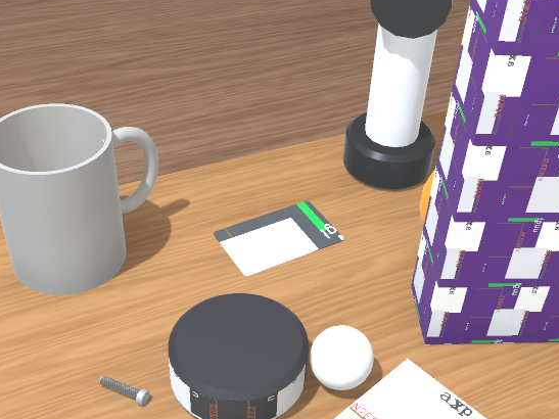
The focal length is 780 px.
**depth check: the bolt at (126, 389) beyond the card at (277, 237)?**
No.

**depth check: the mug at (64, 204) beyond point (301, 156)?**
No.

**depth check: point (504, 192) beyond point (131, 147)?**
No.

**depth check: point (244, 415) beyond point (186, 7)?**
No.

**Range to the ball at (341, 358)? Reply in plain English.**
From the viewpoint of this photo, the ball at (341, 358) is 47 cm away.

